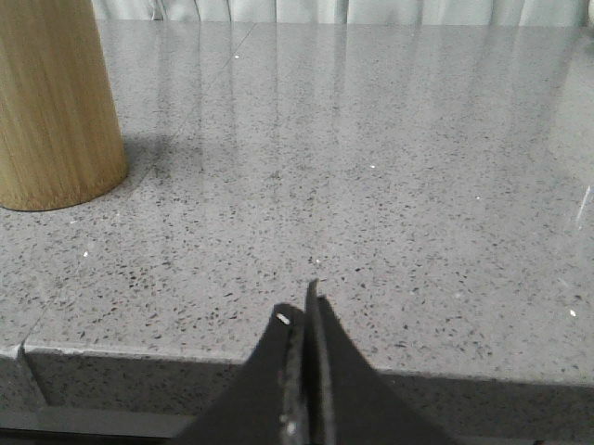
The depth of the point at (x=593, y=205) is 0.269m.
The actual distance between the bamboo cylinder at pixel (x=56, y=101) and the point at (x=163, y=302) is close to 0.122m.
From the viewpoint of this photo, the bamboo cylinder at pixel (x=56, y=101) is 0.237m away.
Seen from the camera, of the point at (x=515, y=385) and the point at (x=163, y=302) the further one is the point at (x=163, y=302).
